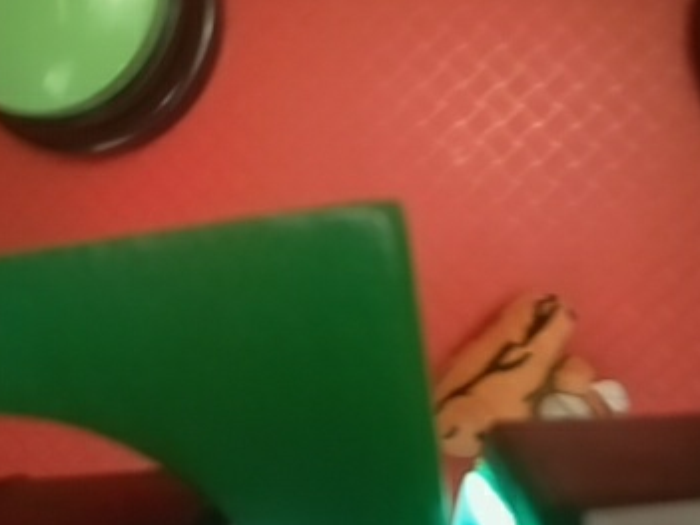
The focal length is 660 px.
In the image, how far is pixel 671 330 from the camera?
0.19 meters

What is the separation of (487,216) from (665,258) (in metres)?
0.05

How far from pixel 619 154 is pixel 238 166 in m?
0.11

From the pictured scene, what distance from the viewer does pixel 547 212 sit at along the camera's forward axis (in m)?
0.19

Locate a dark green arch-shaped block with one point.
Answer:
[268,394]

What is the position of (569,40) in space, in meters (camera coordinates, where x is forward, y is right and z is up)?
(0.192, 0.065, 0.065)

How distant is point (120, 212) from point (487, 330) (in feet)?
0.39

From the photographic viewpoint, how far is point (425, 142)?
0.647 ft

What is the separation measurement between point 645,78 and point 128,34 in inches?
5.77

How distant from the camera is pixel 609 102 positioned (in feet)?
0.63

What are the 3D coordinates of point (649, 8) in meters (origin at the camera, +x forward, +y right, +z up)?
(0.189, 0.088, 0.075)

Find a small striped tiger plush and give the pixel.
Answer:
[509, 362]

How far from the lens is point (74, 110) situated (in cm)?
18.1

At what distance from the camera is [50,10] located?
174mm

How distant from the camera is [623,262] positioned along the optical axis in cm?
19.3

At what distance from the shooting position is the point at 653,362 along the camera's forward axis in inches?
7.59

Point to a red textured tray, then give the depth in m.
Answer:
[465,54], 0.195 m
